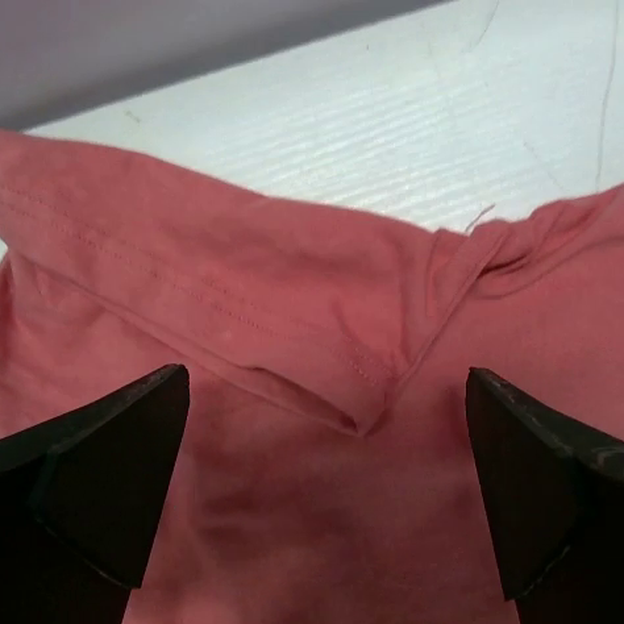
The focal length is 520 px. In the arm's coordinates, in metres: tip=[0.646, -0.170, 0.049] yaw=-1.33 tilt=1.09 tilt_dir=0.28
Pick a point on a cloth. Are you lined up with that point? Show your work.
Cloth: pixel (328, 328)
Spot straight below the gripper: (334, 386)
Offset right in the picture ≈ -0.002 m
Offset up in the picture ≈ 0.020 m
Picture right, in the arm's axes = (cos(yaw), sin(yaw)) = (cos(-1.33), sin(-1.33)) = (0.238, -0.971)
Picture up, in the arm's axes = (-sin(yaw), cos(yaw)) = (0.971, 0.238)
Move = offset right · picture right + offset up · picture up = -0.002 · (0.238, -0.971) + 0.020 · (0.971, 0.238) = (0.019, 0.007) m
New position = tip + move = (0.646, -0.170) + (0.019, 0.007) = (0.665, -0.163) m
Length of the move = √(0.019² + 0.007²) = 0.02025 m
Lined up (within 0.02 m)? 0.02025 ≥ 0.02, so no
